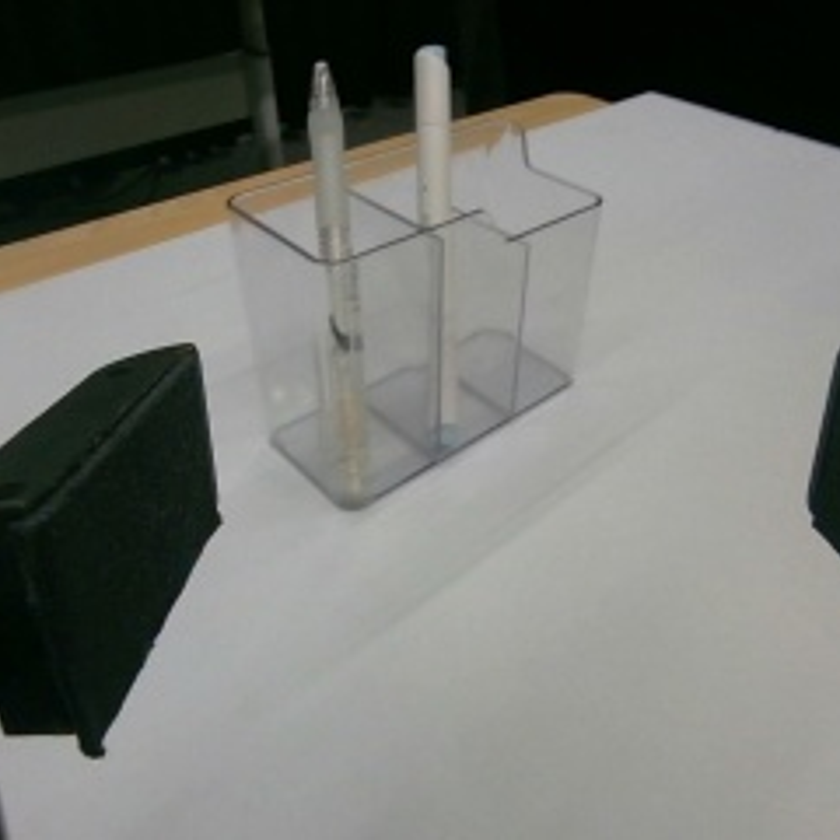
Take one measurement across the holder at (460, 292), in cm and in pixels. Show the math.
True size ≈ 13.3 cm
Edges: (256, 360), (590, 267)
Size in the image = √((590 - 256)² + (360 - 267)²) = 347 px
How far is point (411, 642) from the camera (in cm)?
23.7
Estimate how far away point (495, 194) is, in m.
0.318
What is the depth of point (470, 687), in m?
0.225
